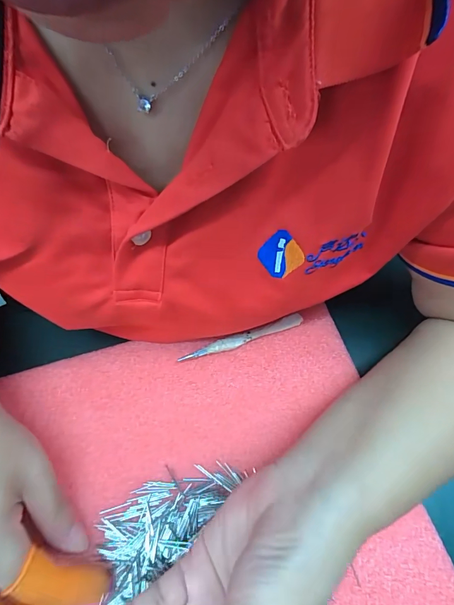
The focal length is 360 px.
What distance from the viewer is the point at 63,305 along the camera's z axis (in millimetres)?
226

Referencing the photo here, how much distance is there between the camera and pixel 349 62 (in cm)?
14.1

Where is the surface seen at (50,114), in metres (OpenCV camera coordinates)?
(-0.078, -0.083, 0.158)

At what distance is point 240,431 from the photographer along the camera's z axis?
0.274m

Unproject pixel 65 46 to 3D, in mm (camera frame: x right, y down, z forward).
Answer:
(-70, -112, 155)

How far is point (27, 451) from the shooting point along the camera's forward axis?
230 millimetres

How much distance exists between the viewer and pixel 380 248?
21.6cm

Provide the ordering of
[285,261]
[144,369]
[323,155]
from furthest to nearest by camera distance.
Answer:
[144,369]
[285,261]
[323,155]

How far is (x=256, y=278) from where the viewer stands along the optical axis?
22.0 cm

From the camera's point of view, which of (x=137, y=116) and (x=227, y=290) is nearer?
(x=137, y=116)

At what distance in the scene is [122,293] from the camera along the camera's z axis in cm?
21.9

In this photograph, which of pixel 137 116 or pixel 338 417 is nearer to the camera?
pixel 137 116

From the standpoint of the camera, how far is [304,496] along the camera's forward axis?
0.593 ft

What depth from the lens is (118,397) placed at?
11.34 inches

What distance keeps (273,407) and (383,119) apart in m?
0.210

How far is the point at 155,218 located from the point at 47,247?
63 mm

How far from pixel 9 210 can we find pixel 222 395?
193 mm

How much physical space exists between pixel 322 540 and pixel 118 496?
151 mm

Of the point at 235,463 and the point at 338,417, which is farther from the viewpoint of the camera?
the point at 235,463

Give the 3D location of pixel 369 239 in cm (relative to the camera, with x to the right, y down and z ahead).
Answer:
(8.8, -3.9, 21.7)

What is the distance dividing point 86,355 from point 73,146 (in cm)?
18.7

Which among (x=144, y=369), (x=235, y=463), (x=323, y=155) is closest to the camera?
(x=323, y=155)

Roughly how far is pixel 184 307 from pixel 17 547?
0.160 m
